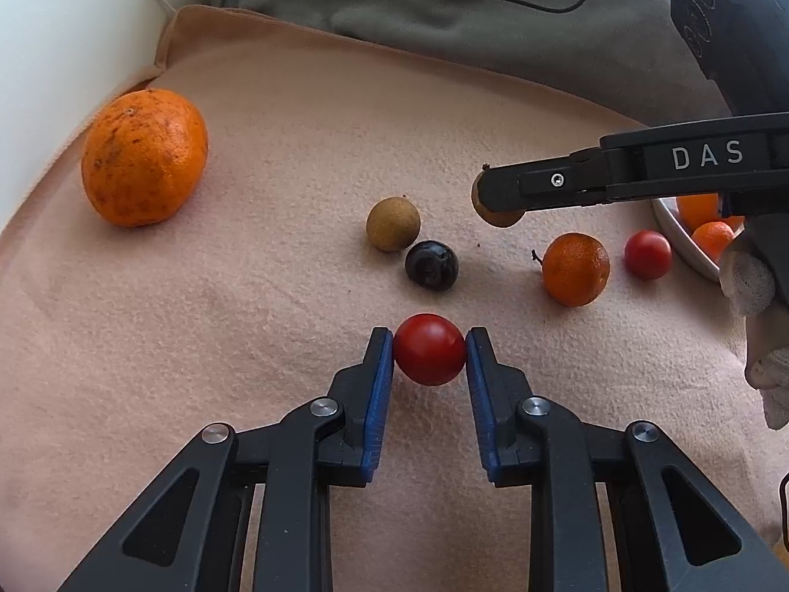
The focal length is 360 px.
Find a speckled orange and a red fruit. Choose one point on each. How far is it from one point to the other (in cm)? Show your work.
Speckled orange: at (143, 160), depth ≈ 11.4 cm
Red fruit: at (428, 344), depth ≈ 11.1 cm
Difference in the image plane ≈ 13.7 cm
Depth difference = 11.4 - 11.1 = 0.3 cm
Distance = √(difference in the image plane² + depth difference²) = √(13.7² + 0.3²) = 13.7 cm
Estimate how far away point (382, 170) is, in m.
0.205
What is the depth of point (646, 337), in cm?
17.2
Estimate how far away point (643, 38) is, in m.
0.269
